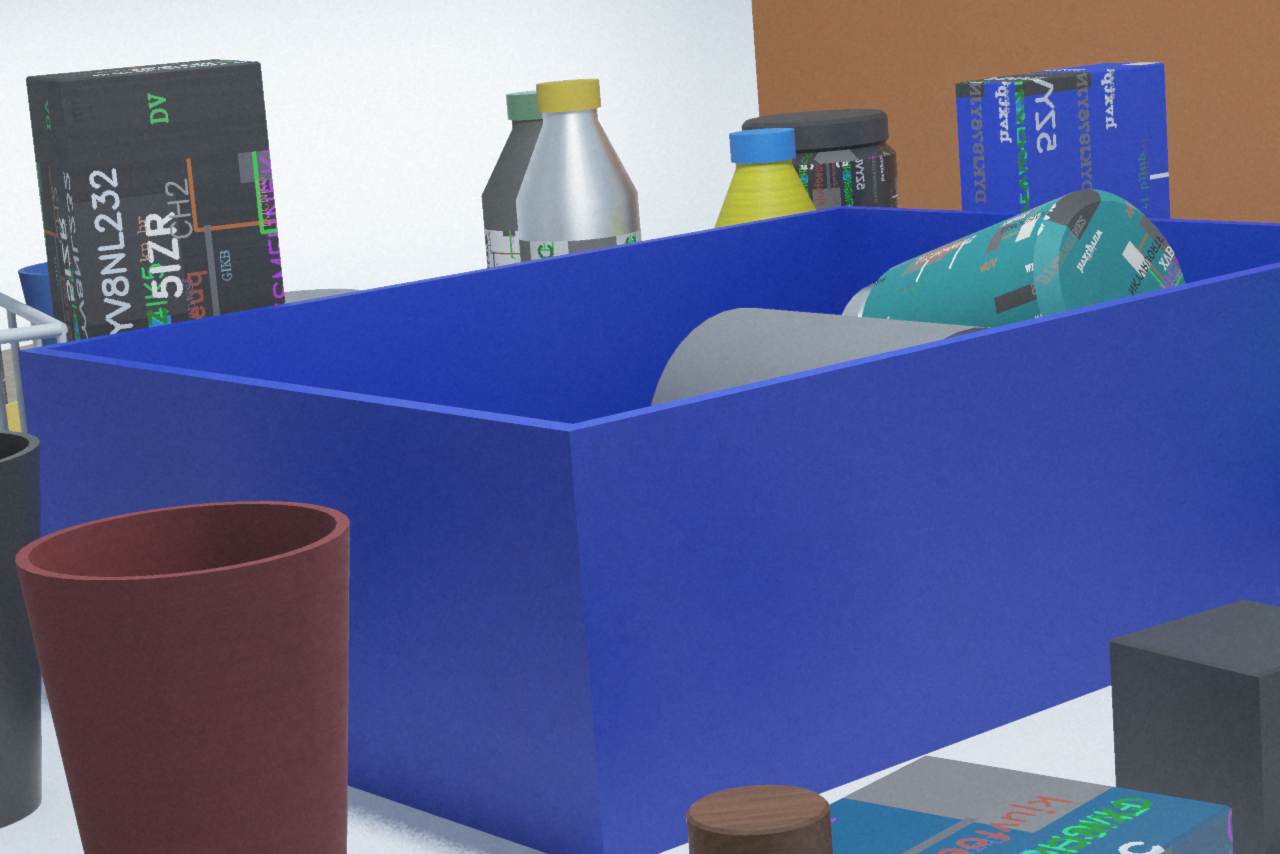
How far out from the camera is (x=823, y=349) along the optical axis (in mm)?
882

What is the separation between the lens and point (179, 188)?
0.960m

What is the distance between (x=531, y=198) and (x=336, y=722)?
0.637 metres

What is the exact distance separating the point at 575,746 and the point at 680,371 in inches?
9.71

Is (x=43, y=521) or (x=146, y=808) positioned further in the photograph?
(x=43, y=521)

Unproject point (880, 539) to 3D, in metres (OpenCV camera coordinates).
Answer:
(0.069, 0.032, 0.757)

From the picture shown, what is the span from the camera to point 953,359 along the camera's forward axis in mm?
771

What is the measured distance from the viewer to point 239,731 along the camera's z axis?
0.596 meters

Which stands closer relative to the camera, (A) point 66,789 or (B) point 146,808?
(B) point 146,808

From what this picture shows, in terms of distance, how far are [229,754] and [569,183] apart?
2.155 feet

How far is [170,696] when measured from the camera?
0.590m

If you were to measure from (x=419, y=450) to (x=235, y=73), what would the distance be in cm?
28.1

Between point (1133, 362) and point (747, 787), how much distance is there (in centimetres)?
31.2

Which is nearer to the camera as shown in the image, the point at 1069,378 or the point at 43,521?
the point at 1069,378

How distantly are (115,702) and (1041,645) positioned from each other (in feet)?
1.061

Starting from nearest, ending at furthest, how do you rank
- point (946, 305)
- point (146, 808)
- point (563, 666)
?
point (146, 808) < point (563, 666) < point (946, 305)

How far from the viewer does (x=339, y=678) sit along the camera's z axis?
24.34 inches

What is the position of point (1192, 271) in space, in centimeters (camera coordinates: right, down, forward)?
(21.2, -6.0, 100.9)

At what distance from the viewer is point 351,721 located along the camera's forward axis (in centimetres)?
78.3

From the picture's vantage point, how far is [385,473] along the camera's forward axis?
2.448ft

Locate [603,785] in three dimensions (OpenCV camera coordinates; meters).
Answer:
(-0.010, 0.095, 0.697)

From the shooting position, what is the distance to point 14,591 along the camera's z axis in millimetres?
767

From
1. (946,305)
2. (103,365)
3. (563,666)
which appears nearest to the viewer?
(563,666)
